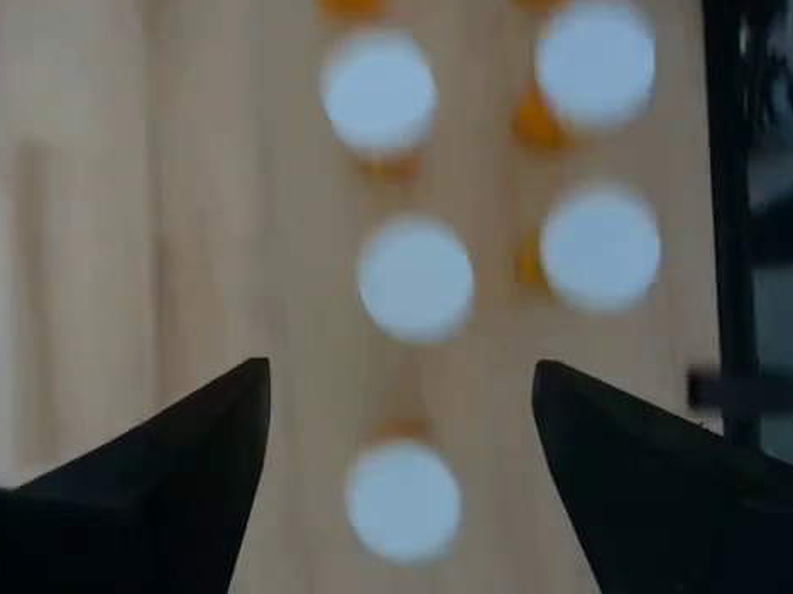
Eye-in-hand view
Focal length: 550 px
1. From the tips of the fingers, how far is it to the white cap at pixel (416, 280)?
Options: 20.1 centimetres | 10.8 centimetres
10.8 centimetres
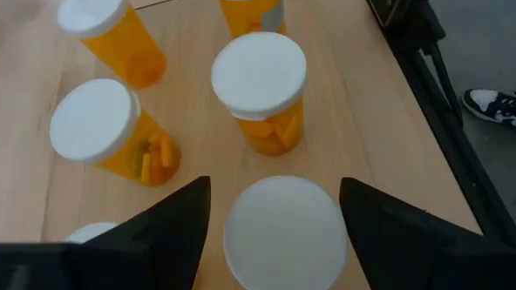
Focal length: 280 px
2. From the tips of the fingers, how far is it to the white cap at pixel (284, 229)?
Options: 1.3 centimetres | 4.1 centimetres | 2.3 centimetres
2.3 centimetres
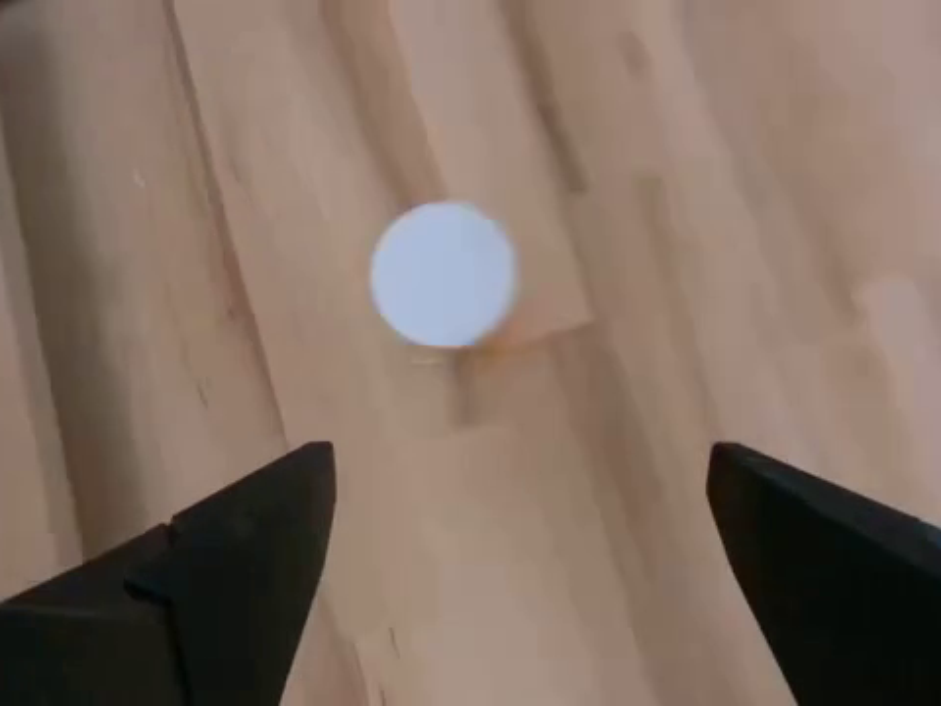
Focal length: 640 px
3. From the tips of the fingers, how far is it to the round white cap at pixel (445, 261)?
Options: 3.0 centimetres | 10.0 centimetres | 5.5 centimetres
10.0 centimetres
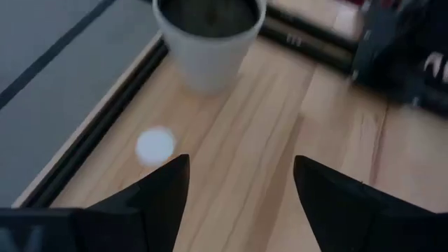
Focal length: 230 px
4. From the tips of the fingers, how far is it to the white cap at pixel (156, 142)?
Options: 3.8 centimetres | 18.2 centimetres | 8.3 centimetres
18.2 centimetres
